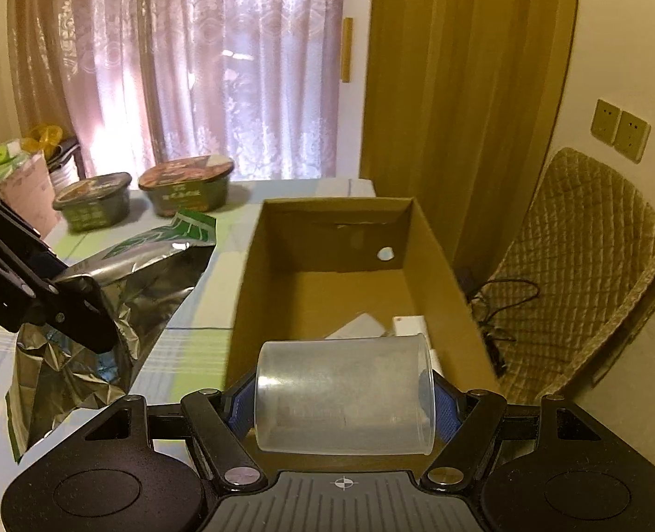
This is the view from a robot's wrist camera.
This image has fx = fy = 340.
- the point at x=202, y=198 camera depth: 26in
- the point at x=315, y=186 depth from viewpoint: 31in
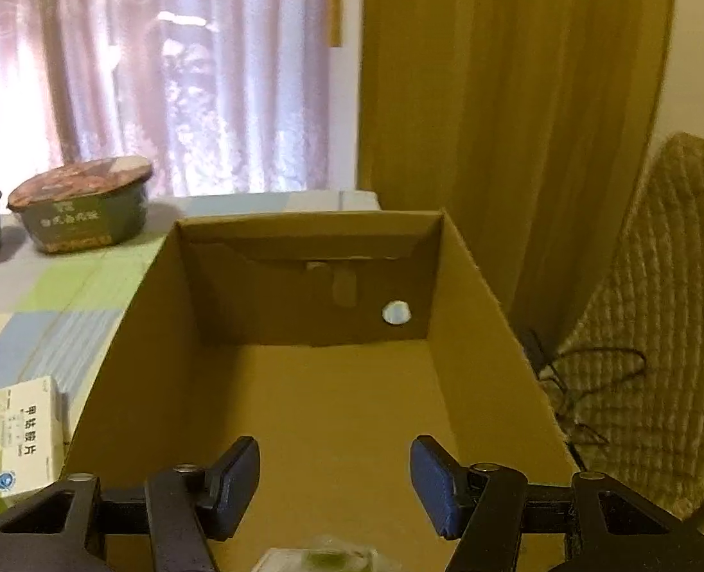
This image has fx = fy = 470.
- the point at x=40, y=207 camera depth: 20in
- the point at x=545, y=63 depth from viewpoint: 25in
